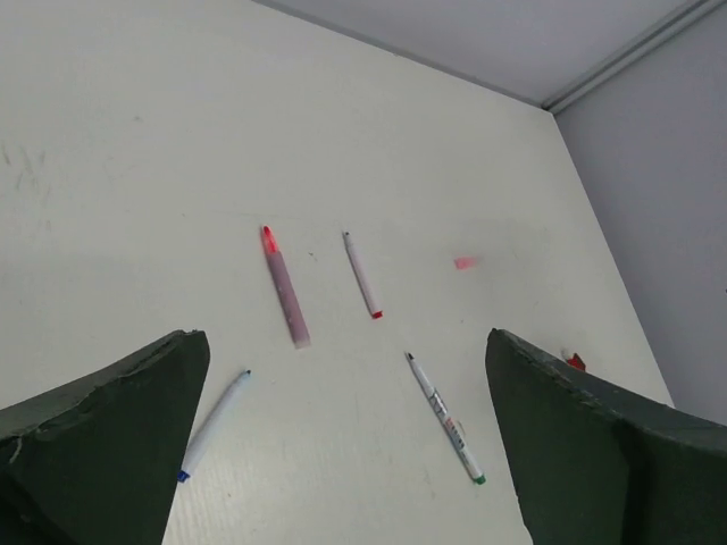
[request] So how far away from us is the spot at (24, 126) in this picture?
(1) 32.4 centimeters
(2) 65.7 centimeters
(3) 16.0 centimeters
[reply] 1
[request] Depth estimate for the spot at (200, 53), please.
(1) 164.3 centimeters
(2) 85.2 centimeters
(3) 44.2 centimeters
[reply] 3
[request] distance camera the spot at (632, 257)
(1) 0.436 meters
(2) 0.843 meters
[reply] 2
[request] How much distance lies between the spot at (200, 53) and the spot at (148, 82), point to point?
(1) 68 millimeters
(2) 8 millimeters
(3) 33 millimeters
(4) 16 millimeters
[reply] 1
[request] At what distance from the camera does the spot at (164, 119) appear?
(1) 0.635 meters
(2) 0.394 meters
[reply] 2
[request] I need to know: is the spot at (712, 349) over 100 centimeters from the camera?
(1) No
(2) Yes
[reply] 1
